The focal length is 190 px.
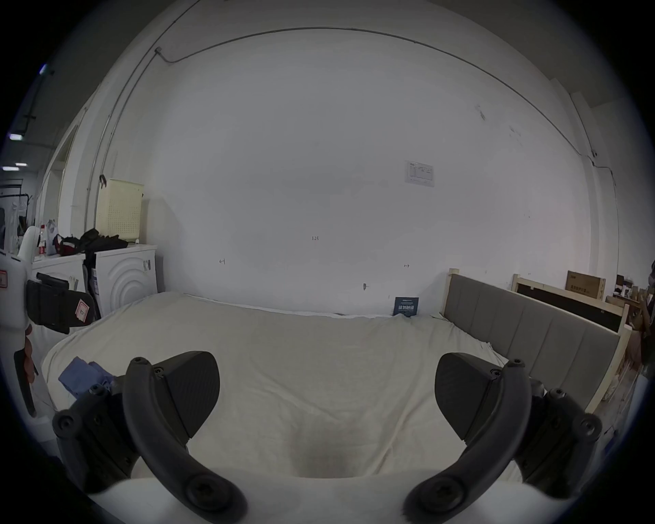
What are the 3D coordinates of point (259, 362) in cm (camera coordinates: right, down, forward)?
(-24.1, 35.6, 60.2)

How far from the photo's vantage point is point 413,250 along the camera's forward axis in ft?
3.93

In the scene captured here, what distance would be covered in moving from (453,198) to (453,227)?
20.7cm

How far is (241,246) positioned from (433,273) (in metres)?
1.32

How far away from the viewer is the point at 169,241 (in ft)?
4.01

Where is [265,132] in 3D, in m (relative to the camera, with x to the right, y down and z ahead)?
(-0.438, -0.916, 1.126)

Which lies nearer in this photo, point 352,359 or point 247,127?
point 352,359

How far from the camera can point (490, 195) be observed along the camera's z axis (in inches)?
44.48

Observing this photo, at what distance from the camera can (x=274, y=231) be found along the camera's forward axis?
1.20 m

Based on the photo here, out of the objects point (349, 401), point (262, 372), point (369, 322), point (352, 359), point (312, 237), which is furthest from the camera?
point (312, 237)

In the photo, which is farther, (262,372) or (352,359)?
(352,359)

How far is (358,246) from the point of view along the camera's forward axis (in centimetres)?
120.3

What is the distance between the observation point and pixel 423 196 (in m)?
1.16

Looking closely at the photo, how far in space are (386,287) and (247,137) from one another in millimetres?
1440

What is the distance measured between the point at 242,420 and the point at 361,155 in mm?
1419

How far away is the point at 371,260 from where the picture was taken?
1.21m

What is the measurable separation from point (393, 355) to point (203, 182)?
1.61 metres

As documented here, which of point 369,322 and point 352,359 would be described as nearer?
point 352,359

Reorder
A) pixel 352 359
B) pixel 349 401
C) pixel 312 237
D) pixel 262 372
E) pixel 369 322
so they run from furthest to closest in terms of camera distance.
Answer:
pixel 312 237
pixel 369 322
pixel 352 359
pixel 262 372
pixel 349 401

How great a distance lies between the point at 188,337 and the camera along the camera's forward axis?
65.2cm

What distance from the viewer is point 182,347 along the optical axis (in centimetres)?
56.9

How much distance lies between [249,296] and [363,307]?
77.2cm

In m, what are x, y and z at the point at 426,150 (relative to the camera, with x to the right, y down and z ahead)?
(0.701, -0.796, 1.115)
